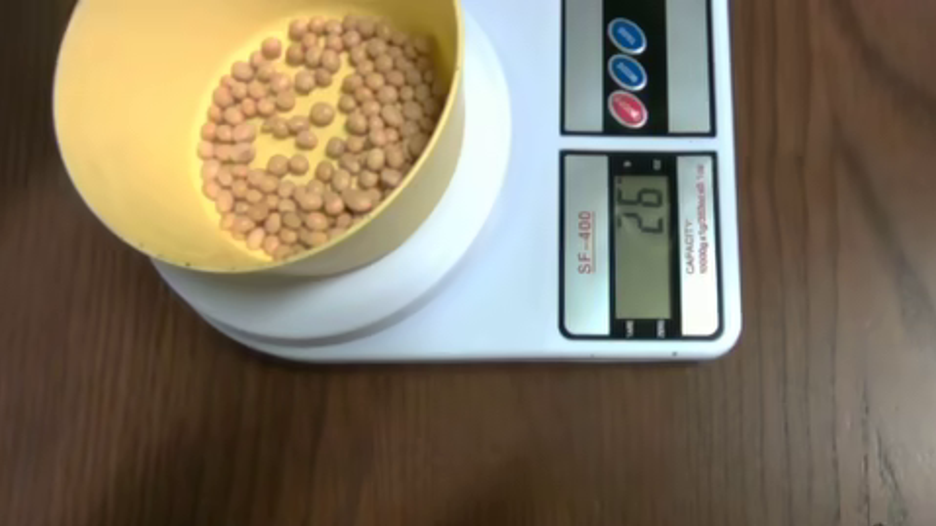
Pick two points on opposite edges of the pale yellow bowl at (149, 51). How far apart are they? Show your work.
Real span ≈ 11.5 cm
Opposite edges: (57, 137), (462, 137)
Span in the image = 462 - 57 = 405 px
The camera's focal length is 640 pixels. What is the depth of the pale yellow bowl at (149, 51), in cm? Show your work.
Distance from the camera = focal length * real span / span in the image = 640 * 11.5 / 405 = 18.2 cm
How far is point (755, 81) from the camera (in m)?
0.244
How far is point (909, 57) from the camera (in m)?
0.239
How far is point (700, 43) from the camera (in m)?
0.235
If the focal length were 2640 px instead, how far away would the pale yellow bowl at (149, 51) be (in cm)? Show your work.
Distance from the camera = focal length * real span / span in the image = 2640 * 11.5 / 405 = 75.0 cm
